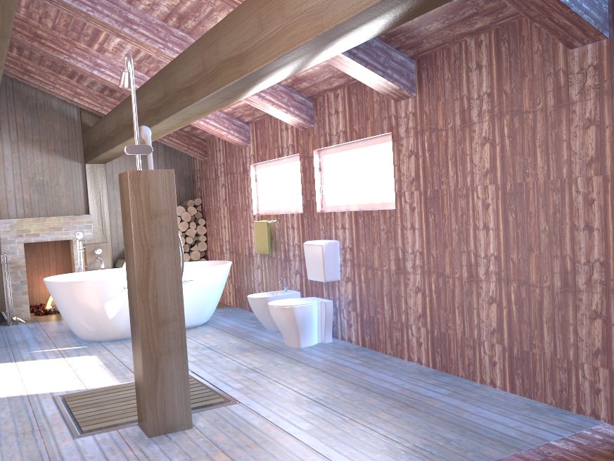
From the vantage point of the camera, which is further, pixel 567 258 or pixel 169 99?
pixel 169 99

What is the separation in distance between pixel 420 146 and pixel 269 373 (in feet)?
6.55

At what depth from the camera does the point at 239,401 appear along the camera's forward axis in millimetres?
3996

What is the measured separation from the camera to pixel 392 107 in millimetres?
4703

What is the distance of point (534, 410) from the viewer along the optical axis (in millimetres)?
3501

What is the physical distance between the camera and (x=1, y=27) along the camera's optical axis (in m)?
3.93

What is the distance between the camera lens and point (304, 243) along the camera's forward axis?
576 cm

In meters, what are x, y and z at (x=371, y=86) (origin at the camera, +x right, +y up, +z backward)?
(0.47, 1.03, -4.52)

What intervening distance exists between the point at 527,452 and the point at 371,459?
2.43 feet

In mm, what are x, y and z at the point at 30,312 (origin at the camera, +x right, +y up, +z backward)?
(-3819, -1128, -8574)

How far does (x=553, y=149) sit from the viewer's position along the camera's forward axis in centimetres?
344

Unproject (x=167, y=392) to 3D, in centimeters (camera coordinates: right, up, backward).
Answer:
(-78, -91, -347)

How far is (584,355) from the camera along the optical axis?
3348 mm

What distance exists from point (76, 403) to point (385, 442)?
7.14 feet

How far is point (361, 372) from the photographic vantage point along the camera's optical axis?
14.8 ft

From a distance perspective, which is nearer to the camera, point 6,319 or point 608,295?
point 608,295

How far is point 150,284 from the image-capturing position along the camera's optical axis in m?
3.43

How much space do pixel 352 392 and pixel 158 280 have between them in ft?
4.87

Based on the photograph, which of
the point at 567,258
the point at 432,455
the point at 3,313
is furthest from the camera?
the point at 3,313

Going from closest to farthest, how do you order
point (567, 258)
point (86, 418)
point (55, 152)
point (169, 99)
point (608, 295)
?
point (608, 295)
point (567, 258)
point (86, 418)
point (169, 99)
point (55, 152)

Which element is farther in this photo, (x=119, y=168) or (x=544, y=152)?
(x=119, y=168)

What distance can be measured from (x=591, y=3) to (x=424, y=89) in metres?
1.45

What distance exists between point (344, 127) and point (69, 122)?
4685 mm
